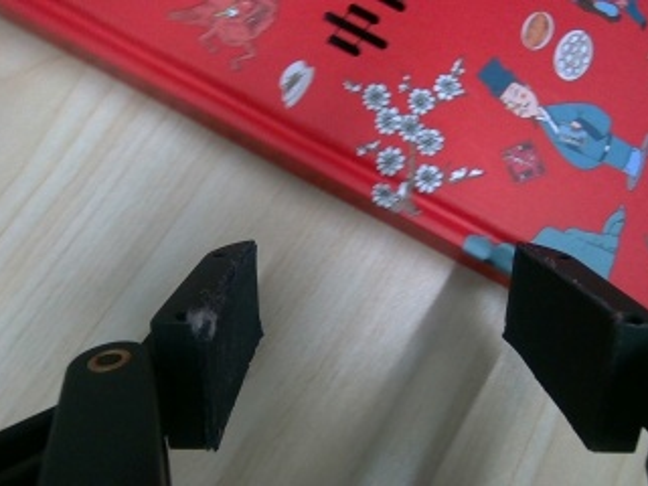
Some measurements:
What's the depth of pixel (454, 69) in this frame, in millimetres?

approximately 114mm

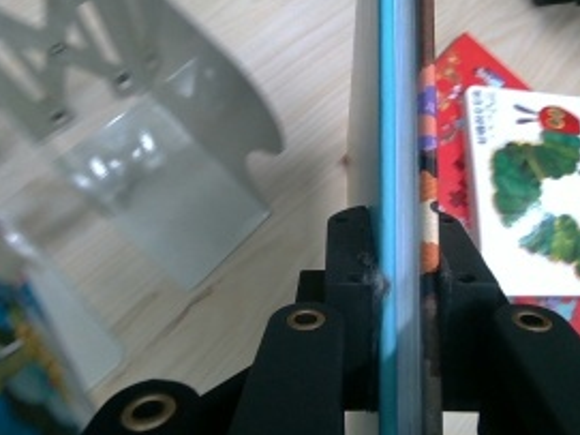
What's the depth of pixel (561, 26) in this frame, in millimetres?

approximately 431mm

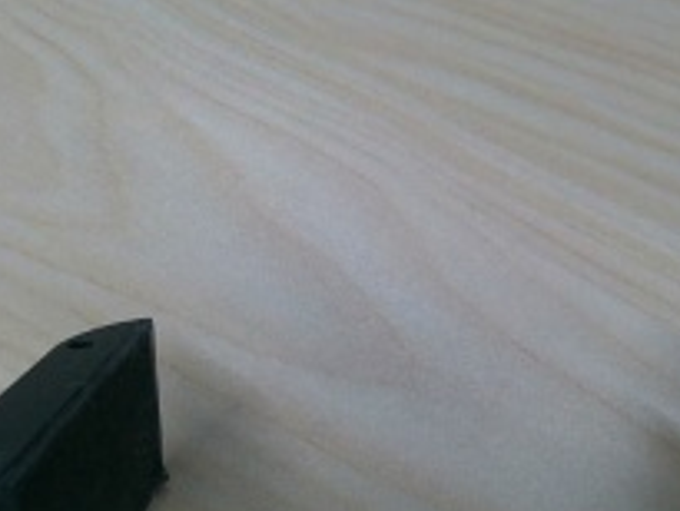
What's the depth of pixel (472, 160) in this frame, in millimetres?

approximately 130mm

